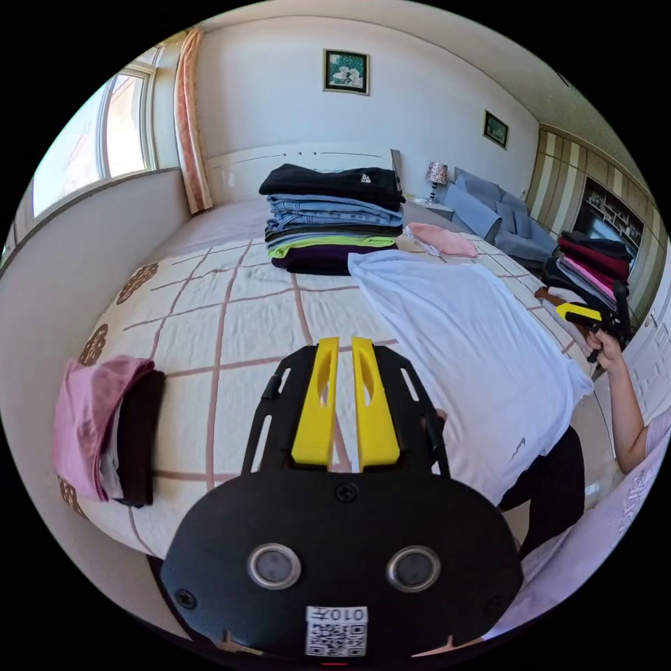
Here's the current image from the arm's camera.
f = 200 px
Measured from the camera, the farther of the spot at pixel (x=407, y=321) and the spot at pixel (x=490, y=463) is the spot at pixel (x=407, y=321).
The distance between the lens and the spot at pixel (x=411, y=316) is 40 cm.
Between the spot at pixel (x=203, y=262) and the spot at pixel (x=411, y=316), the distance is 73 cm.
